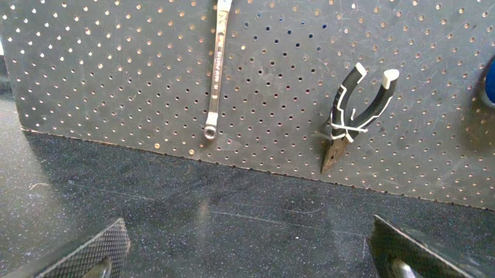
**Question:** Would you say the wrench located at (216, 73) is less than 0.1 meters from the gripper's fingertips? Reply YES or NO.
**Answer:** NO

**Question:** How far from the tips of my gripper is the pliers located at (378, 103) in meters? Reply in plain English.
**Answer:** 0.249 meters away.

